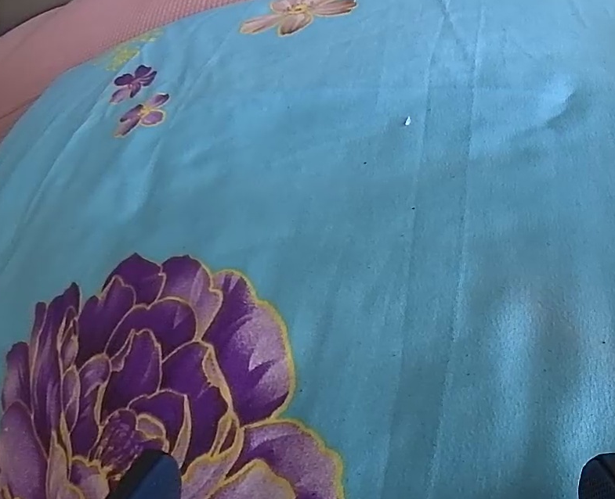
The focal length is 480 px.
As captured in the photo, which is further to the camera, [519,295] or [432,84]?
[432,84]

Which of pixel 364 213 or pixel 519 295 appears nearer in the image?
pixel 519 295

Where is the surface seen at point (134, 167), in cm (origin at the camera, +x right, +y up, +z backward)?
(-10.2, 5.0, -26.9)

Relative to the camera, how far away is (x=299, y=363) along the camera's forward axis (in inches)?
6.21

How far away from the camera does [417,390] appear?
13.9 cm

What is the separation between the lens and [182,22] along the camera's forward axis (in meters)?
0.402

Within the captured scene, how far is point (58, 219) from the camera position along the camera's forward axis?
26.4 cm

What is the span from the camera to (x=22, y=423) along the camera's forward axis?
0.588ft

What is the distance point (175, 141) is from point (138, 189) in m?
0.038

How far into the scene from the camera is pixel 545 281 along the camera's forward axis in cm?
14.8

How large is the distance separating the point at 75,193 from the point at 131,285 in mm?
108

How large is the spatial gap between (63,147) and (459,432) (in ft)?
1.071

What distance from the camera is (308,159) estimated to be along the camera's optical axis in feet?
0.736

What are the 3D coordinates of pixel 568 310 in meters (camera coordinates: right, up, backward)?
(0.084, -0.018, -0.138)

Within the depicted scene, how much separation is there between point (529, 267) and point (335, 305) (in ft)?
0.227

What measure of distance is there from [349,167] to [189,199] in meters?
0.081

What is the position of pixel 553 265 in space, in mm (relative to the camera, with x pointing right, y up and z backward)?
(84, -4, -151)

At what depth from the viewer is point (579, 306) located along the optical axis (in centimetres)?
13.8

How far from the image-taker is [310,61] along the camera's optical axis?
284mm

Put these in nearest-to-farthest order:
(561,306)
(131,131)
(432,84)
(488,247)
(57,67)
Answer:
(561,306)
(488,247)
(432,84)
(131,131)
(57,67)

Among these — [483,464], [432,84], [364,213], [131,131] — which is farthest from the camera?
[131,131]

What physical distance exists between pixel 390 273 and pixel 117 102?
270 millimetres

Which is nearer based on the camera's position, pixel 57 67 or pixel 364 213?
pixel 364 213
